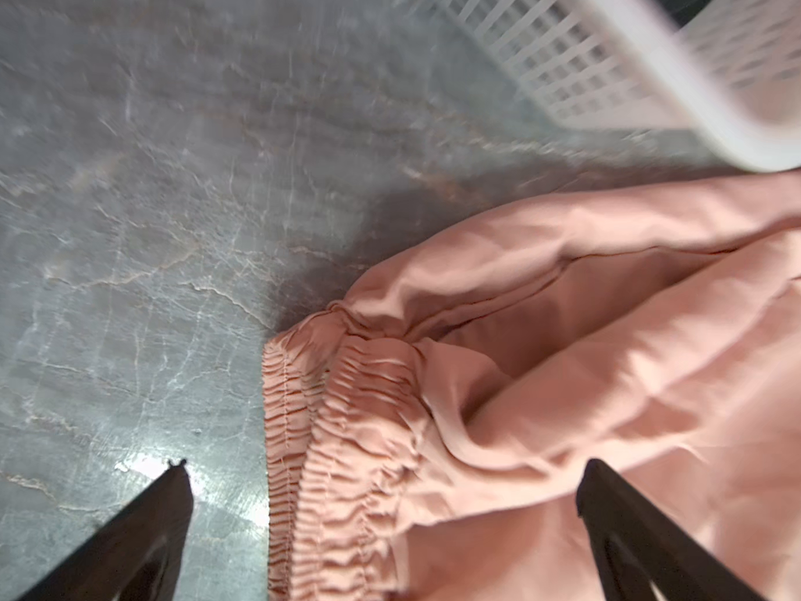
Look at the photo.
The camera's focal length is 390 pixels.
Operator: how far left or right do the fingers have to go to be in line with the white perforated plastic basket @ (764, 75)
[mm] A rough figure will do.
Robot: 148mm right.
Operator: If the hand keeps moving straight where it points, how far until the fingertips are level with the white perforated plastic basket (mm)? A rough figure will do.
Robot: Roughly 101mm.
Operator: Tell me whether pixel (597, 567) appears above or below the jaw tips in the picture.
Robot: Below.
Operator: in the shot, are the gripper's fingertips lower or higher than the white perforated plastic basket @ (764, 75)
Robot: Lower.
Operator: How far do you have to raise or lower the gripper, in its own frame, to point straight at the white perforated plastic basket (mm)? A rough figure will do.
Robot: 80mm up.
